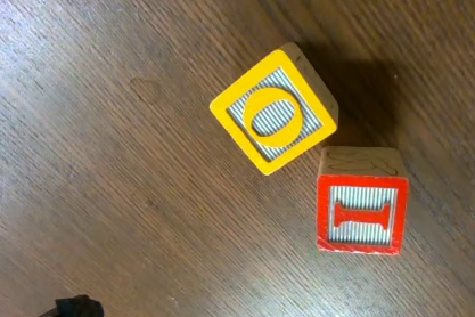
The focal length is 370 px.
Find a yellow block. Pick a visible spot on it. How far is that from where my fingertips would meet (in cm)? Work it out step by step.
Where the fingertips would meet: pixel (280, 315), depth ~ 9.5 cm
Yellow block: pixel (295, 87), depth ~ 11.3 cm
Ahead = object depth - fingertip depth = 11.3 - 9.5 = 1.8 cm
Right of the fingertips ~ 0.5 cm
Down from the fingertips ~ -6.3 cm
Distance = sqrt(ahead**2 + right**2 + down**2) = sqrt(1.8**2 + 0.5**2 + (-6.3)**2) = 6.6 cm
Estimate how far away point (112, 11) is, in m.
0.141
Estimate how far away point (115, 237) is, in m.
0.187
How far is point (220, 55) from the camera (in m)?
0.141
